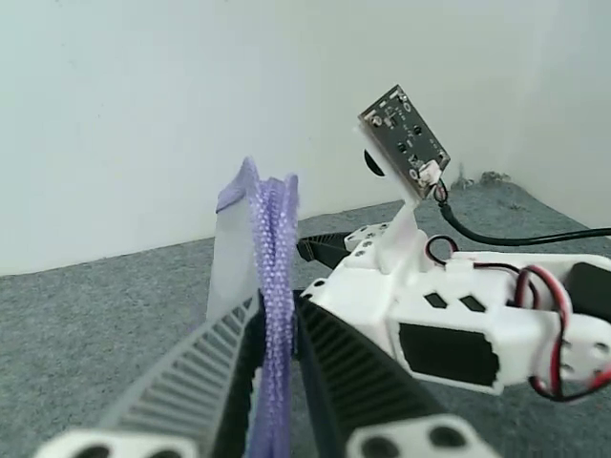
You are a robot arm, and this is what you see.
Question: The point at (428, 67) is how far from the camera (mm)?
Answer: 641 mm

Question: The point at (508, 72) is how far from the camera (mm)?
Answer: 723 mm

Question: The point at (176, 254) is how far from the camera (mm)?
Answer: 570 mm

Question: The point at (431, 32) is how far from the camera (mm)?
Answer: 613 mm

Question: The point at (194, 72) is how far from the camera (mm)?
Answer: 490 mm

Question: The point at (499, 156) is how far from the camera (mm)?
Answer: 825 mm

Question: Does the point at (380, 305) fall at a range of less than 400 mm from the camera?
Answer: yes

